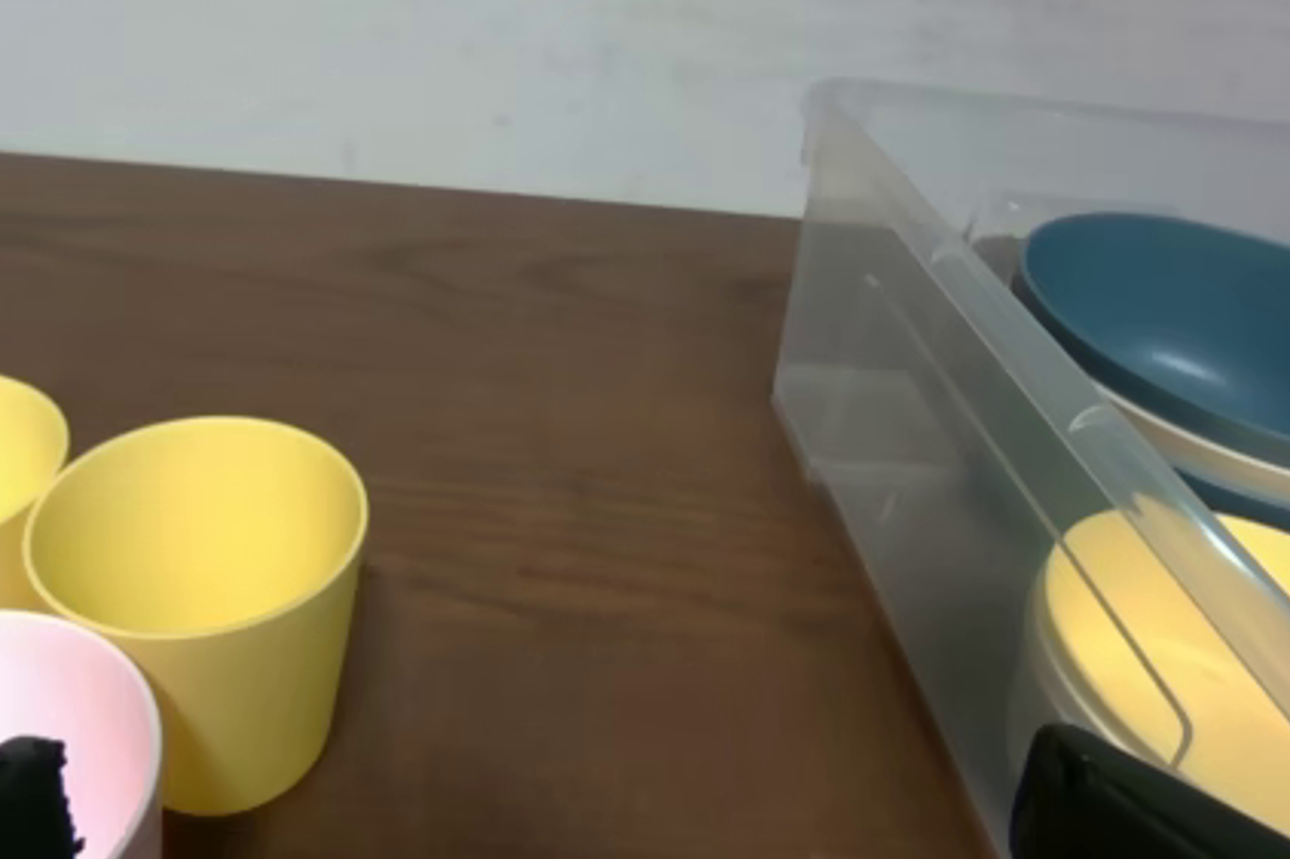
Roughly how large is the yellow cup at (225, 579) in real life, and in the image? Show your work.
Physical size ~ 9.5 cm
Edge pixels: (137, 431), (322, 741)
Apparent size = sqrt((322 - 137)**2 + (741 - 431)**2) = 361 px
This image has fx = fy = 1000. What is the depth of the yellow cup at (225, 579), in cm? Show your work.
Depth = focal length * physical size / apparent size = 1000 * 9.5 / 361 = 26.3 cm
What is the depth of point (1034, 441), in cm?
23.9
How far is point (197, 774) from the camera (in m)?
0.243
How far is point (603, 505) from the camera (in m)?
0.383
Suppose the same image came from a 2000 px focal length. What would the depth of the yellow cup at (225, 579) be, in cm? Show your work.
Depth = focal length * physical size / apparent size = 2000 * 9.5 / 361 = 52.6 cm
